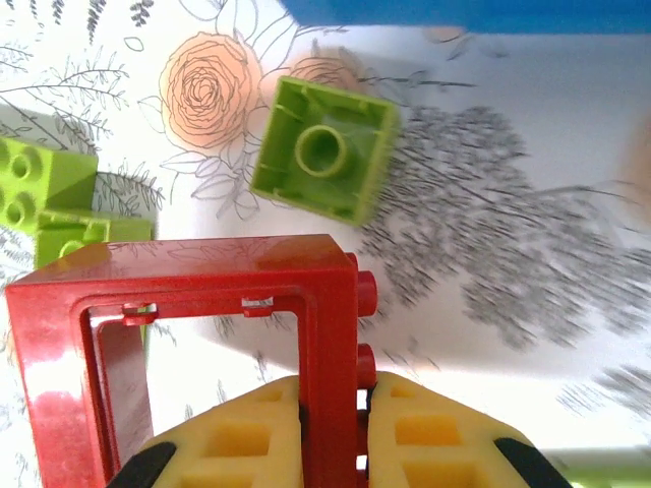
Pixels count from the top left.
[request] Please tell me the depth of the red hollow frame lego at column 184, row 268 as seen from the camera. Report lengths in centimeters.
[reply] The depth is 7.0 cm.
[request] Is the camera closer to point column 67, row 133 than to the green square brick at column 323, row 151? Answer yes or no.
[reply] No.
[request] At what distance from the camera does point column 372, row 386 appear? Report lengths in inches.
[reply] It's 3.2 in away.
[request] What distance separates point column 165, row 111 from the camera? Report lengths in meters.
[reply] Approximately 0.141 m.
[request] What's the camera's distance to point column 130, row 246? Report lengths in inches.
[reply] The depth is 3.5 in.
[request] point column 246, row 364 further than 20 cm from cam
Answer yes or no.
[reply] No.
